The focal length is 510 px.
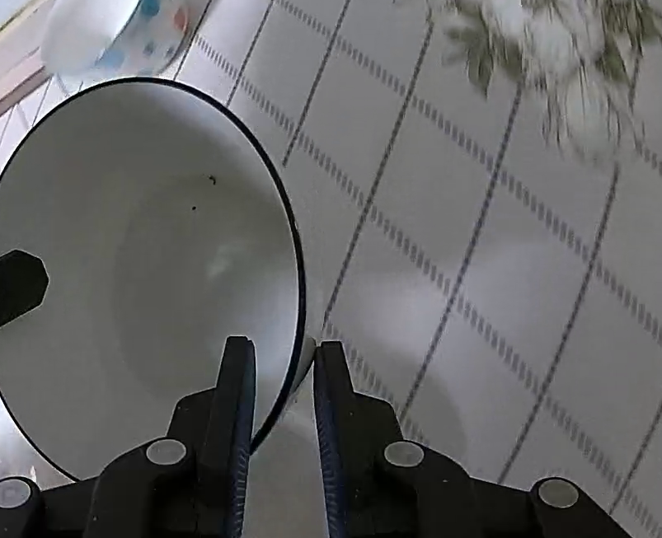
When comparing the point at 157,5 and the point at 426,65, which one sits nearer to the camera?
the point at 426,65

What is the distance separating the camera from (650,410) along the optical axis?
0.616 ft

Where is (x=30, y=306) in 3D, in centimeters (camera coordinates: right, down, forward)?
(-9.2, 1.3, 13.8)

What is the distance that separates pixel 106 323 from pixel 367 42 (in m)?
0.202

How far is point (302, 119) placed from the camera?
275 millimetres

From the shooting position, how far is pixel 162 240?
6.42 inches

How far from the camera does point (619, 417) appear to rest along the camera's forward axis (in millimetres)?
194

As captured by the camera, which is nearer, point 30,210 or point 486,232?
point 30,210

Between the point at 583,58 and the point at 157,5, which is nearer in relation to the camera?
the point at 583,58

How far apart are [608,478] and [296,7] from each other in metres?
0.309

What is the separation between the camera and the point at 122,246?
162mm

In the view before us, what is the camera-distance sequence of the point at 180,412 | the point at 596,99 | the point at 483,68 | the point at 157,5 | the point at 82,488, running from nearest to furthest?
the point at 82,488 → the point at 180,412 → the point at 596,99 → the point at 483,68 → the point at 157,5

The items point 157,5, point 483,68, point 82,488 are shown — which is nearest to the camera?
point 82,488

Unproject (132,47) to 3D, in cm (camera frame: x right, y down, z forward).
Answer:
(-12.2, -13.7, 27.9)

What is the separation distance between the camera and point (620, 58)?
0.207m

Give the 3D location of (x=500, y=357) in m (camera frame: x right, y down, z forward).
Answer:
(0.076, 0.040, 0.219)

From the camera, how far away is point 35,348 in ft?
0.474

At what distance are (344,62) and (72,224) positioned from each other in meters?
0.180

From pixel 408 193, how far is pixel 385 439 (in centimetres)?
17.4

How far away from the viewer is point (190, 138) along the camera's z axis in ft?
0.450

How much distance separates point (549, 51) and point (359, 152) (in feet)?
0.370

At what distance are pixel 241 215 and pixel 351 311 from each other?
0.111 meters

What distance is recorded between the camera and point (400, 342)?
0.239m
